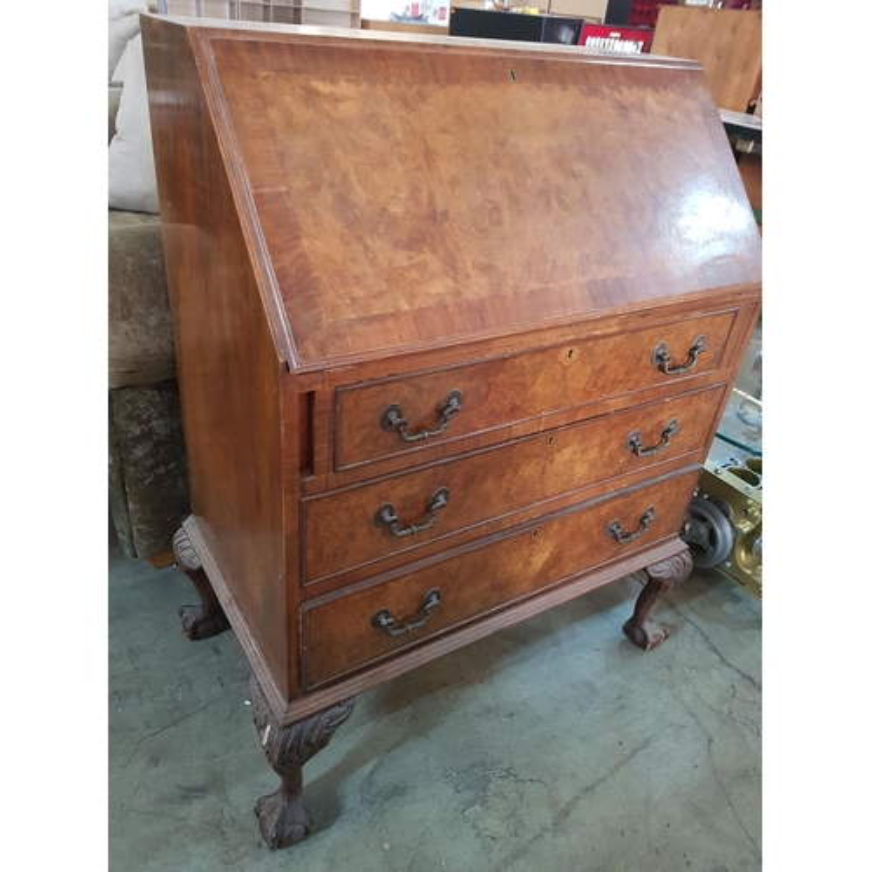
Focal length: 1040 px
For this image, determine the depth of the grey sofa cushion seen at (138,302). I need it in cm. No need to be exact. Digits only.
178
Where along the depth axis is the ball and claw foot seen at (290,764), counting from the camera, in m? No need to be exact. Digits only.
1.52
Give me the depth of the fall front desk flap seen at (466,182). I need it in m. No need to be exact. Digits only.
1.38
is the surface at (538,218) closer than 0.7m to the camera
no
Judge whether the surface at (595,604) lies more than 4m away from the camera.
no
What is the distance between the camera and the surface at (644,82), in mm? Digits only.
1587
